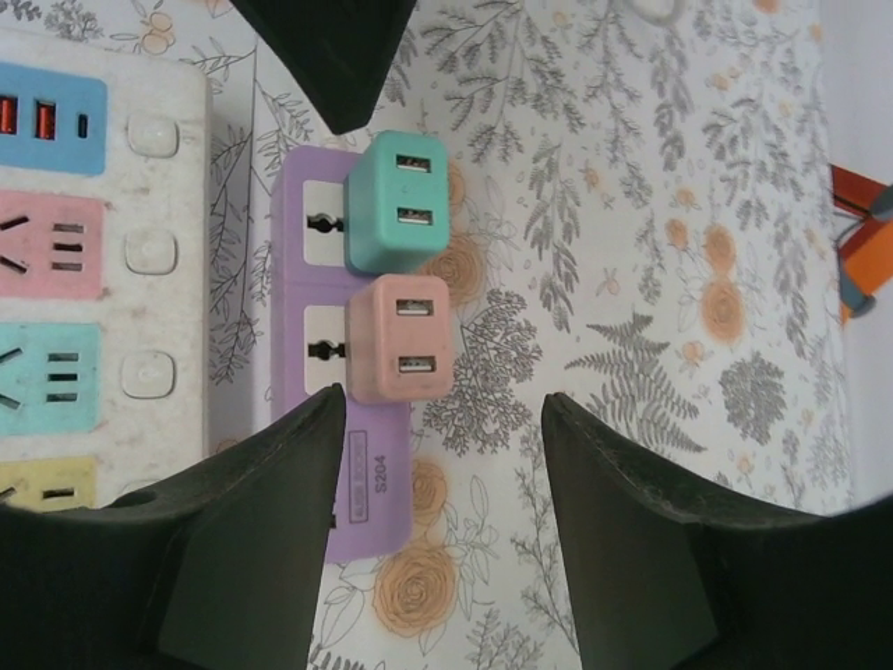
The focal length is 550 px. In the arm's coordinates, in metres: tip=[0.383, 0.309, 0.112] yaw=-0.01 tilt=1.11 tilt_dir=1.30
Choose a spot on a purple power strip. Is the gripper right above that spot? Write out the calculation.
Purple power strip: at (373, 499)
Spot straight below the gripper: (407, 406)
Offset right in the picture ≈ 0.004 m
Offset up in the picture ≈ -0.033 m
Picture right, in the arm's axes = (cos(yaw), sin(yaw)) = (cos(-0.01), sin(-0.01)) = (1.000, -0.010)
Picture up, in the arm's axes = (-sin(yaw), cos(yaw)) = (0.010, 1.000)
Move = offset right × picture right + offset up × picture up = 0.004 × (1.000, -0.010) + (-0.033) × (0.010, 1.000) = (0.004, -0.033) m
Goal = tip + move = (0.383, 0.309) + (0.004, -0.033) = (0.387, 0.276) m
Length of the move = √(0.004² + (-0.033)²) = 0.033 m
Lined up (within 0.02 m)? 0.033 ≥ 0.02, so no
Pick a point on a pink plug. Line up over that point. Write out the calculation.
Pink plug: at (401, 352)
Spot straight below the gripper: (407, 406)
Offset right in the picture ≈ -0.003 m
Offset up in the picture ≈ 0.017 m
Picture right, in the arm's axes = (cos(yaw), sin(yaw)) = (cos(-0.01), sin(-0.01)) = (1.000, -0.010)
Picture up, in the arm's axes = (-sin(yaw), cos(yaw)) = (0.010, 1.000)
Move = offset right × picture right + offset up × picture up = -0.003 × (1.000, -0.010) + 0.017 × (0.010, 1.000) = (-0.003, 0.017) m
Goal = tip + move = (0.383, 0.309) + (-0.003, 0.017) = (0.380, 0.326) m
Length of the move = √((-0.003)² + 0.017²) = 0.017 m
Lined up before the move (within 0.02 m)? 0.017 < 0.02, so yes
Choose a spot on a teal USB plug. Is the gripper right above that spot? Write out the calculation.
Teal USB plug: at (398, 184)
Spot straight below the gripper: (407, 406)
Offset right in the picture ≈ -0.006 m
Offset up in the picture ≈ 0.071 m
Picture right, in the arm's axes = (cos(yaw), sin(yaw)) = (cos(-0.01), sin(-0.01)) = (1.000, -0.010)
Picture up, in the arm's axes = (-sin(yaw), cos(yaw)) = (0.010, 1.000)
Move = offset right × picture right + offset up × picture up = -0.006 × (1.000, -0.010) + 0.071 × (0.010, 1.000) = (-0.005, 0.071) m
Goal = tip + move = (0.383, 0.309) + (-0.005, 0.071) = (0.378, 0.380) m
Length of the move = √((-0.005)² + 0.071²) = 0.071 m
Lined up (within 0.02 m)? 0.071 ≥ 0.02, so no
